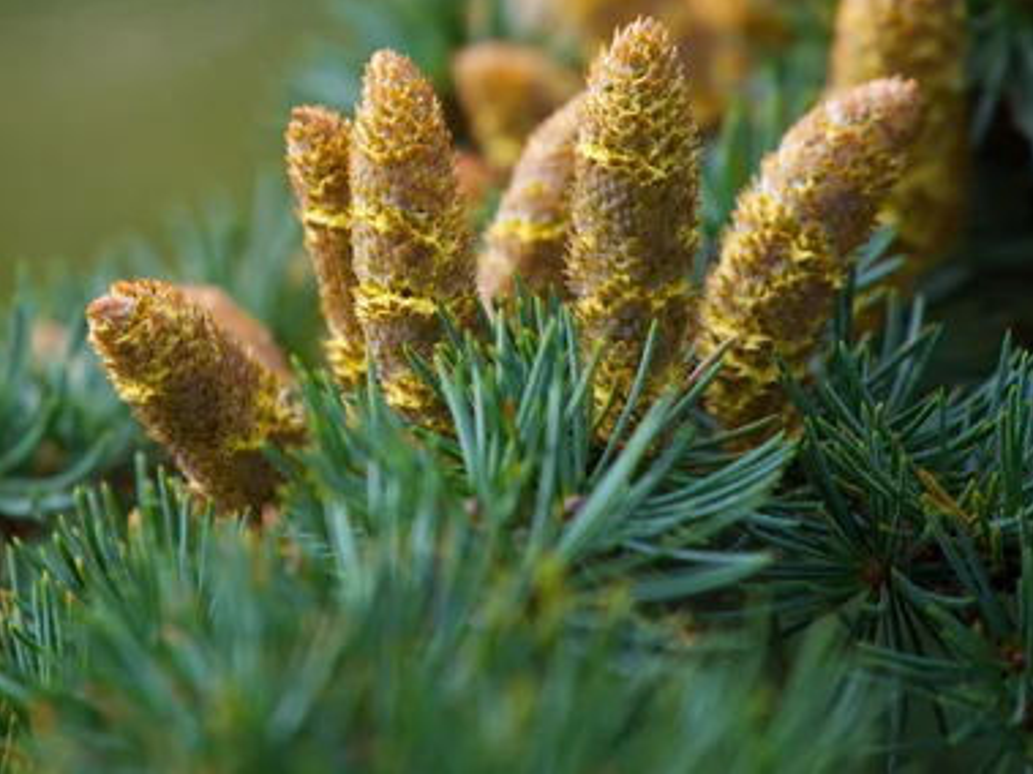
* **the small brown cone at (407, 230) z-depth:** 226 mm
* **Euclidean distance the tall pollen cone at (633, 211) to the small brown cone at (407, 230):** 22 mm
* **the tall pollen cone at (633, 211) depth (from camera):** 227 mm
